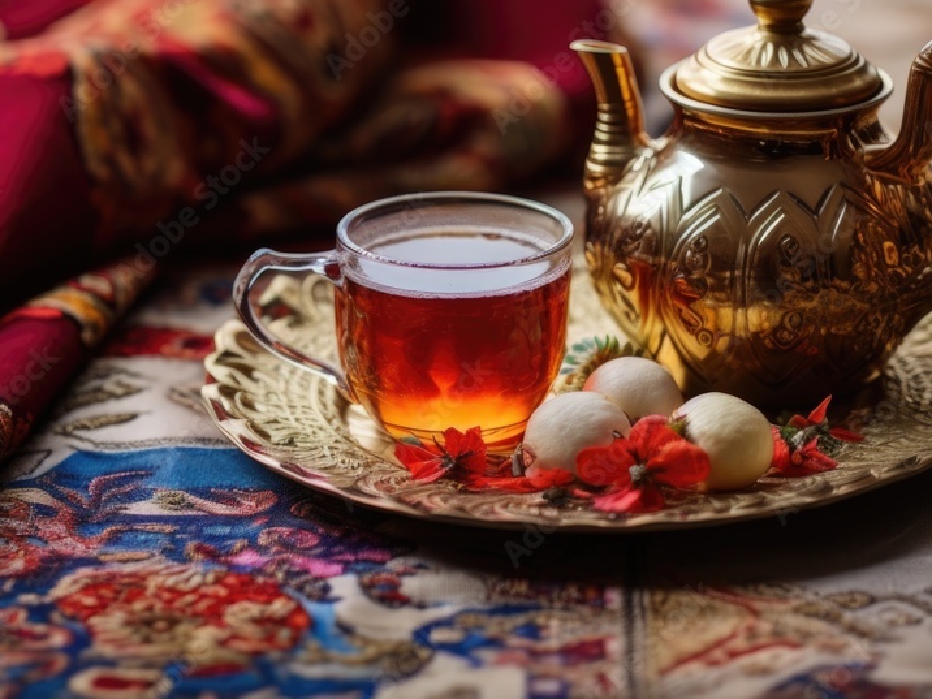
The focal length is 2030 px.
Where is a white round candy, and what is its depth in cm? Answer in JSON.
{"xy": [569, 430], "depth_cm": 67.1}
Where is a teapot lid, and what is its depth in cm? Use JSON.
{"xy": [777, 56], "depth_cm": 70.5}
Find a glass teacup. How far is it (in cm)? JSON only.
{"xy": [438, 310], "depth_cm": 69.1}
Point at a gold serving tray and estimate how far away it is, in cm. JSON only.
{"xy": [365, 466], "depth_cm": 69.5}
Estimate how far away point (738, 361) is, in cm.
71.3
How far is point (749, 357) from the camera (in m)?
0.712
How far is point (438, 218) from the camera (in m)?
0.754
